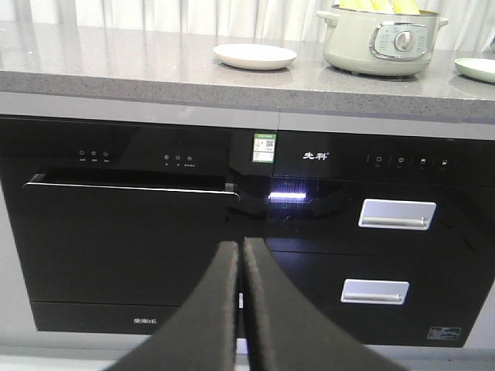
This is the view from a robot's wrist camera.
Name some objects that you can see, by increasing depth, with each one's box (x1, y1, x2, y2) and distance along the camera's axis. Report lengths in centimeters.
1. white slow cooker: [317, 5, 448, 76]; 81.1 cm
2. black built-in oven: [0, 117, 495, 346]; 89.1 cm

